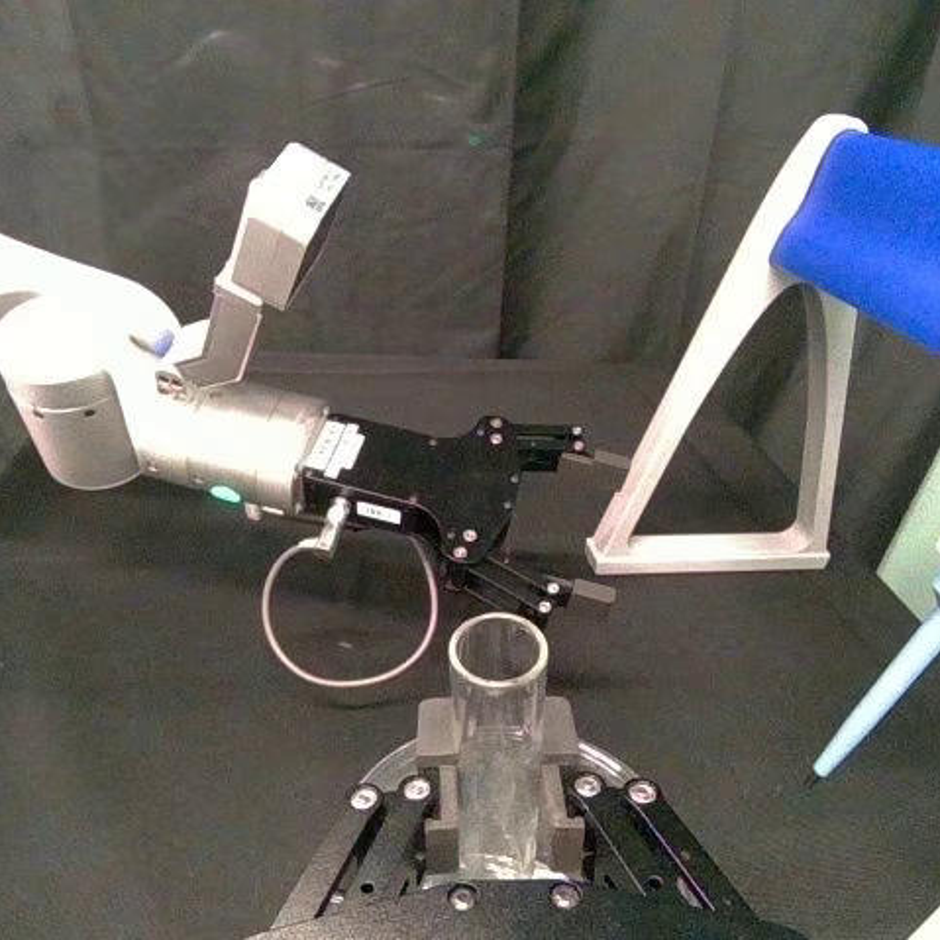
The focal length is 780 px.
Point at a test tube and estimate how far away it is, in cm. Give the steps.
Location: (497, 650)
Endpoints: (460, 745), (542, 745)
Size in pixels = 542 − 460 = 82 px
Physical size ≈ 1.4 cm
Distance from the camera = focal length × physical size / size in pixels = 780 × 1.4 / 82 = 13.3 cm
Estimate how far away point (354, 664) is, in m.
0.41
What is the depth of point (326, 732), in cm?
37.4
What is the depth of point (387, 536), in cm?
51.3
